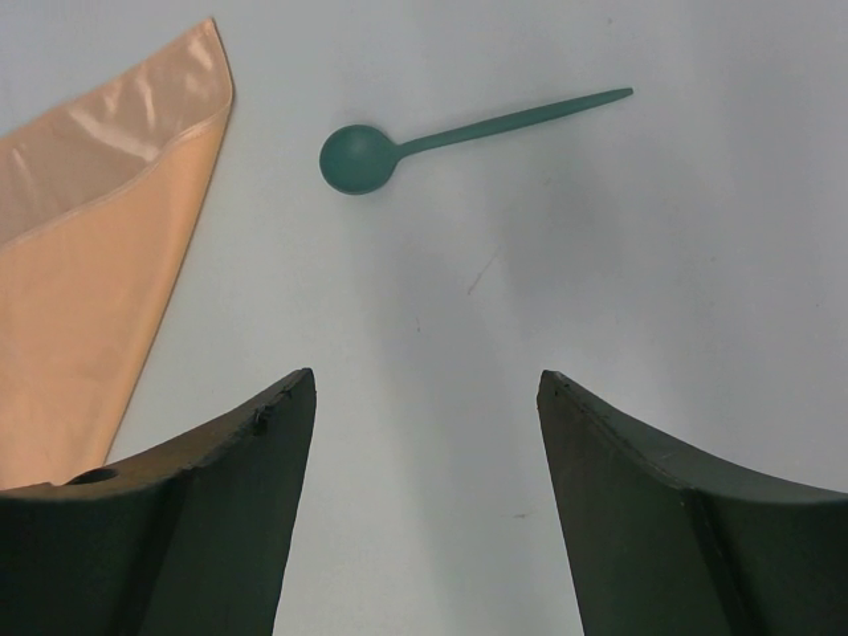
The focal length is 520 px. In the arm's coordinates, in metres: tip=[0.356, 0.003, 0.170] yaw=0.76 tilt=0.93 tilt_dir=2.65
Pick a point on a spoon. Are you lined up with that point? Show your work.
Spoon: pixel (361, 158)
Going straight down, the gripper lands at: (536, 344)
Offset right in the picture ≈ -0.100 m
Offset up in the picture ≈ 0.110 m
Picture right, in the arm's axes = (cos(yaw), sin(yaw)) = (cos(0.76), sin(0.76)) = (0.725, 0.689)
Picture up, in the arm's axes = (-sin(yaw), cos(yaw)) = (-0.689, 0.725)
Move = offset right × picture right + offset up × picture up = -0.100 × (0.725, 0.689) + 0.110 × (-0.689, 0.725) = (-0.148, 0.011) m
Target = tip + move = (0.356, 0.003) + (-0.148, 0.011) = (0.208, 0.014) m
Length of the move = √((-0.148)² + 0.011²) = 0.148 m
Lined up (within 0.02 m)? 0.148 ≥ 0.02, so no
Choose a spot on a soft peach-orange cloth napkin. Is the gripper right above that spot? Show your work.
Soft peach-orange cloth napkin: pixel (104, 179)
Going straight down, the gripper lands at: (536, 344)
Offset right in the picture ≈ -0.341 m
Offset up in the picture ≈ 0.126 m
Picture right, in the arm's axes = (cos(yaw), sin(yaw)) = (cos(0.76), sin(0.76)) = (0.725, 0.689)
Picture up, in the arm's axes = (-sin(yaw), cos(yaw)) = (-0.689, 0.725)
Move = offset right × picture right + offset up × picture up = -0.341 × (0.725, 0.689) + 0.126 × (-0.689, 0.725) = (-0.334, -0.144) m
Target = tip + move = (0.356, 0.003) + (-0.334, -0.144) = (0.022, -0.141) m
Length of the move = √((-0.334)² + (-0.144)²) = 0.364 m
Lined up (within 0.02 m)? 0.364 ≥ 0.02, so no
